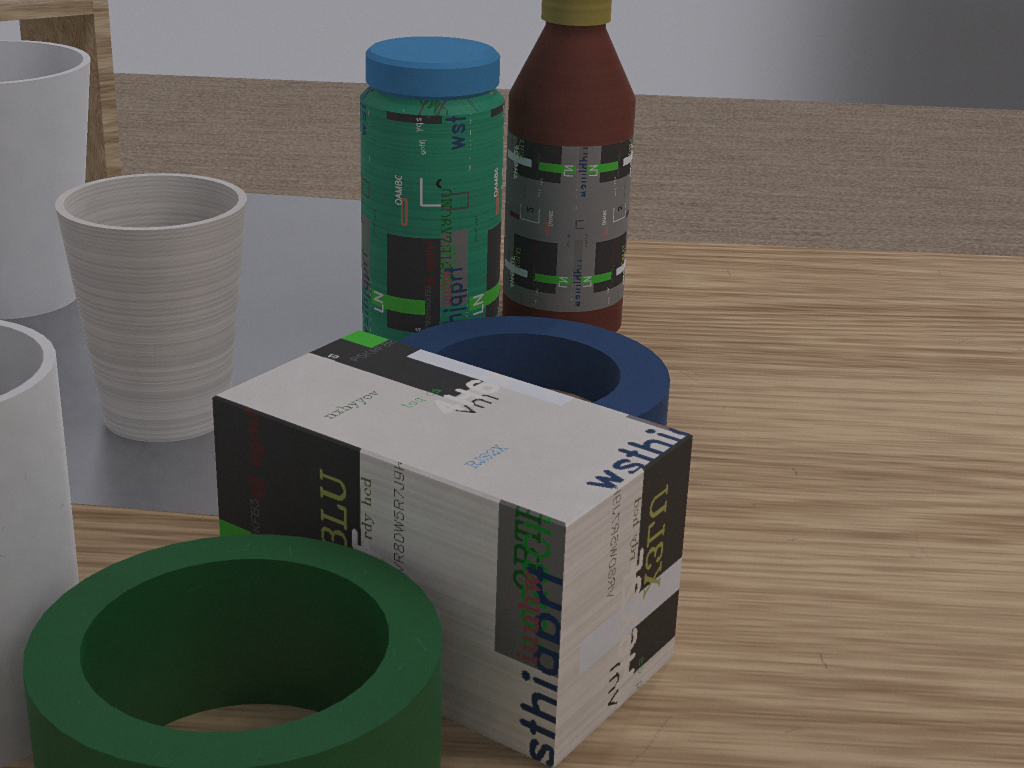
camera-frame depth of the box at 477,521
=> About 39.6 centimeters
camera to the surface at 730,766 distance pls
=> About 41.4 centimeters
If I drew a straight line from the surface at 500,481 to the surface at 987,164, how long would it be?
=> About 430.8 centimeters
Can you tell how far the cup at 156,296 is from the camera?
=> About 54.8 centimeters
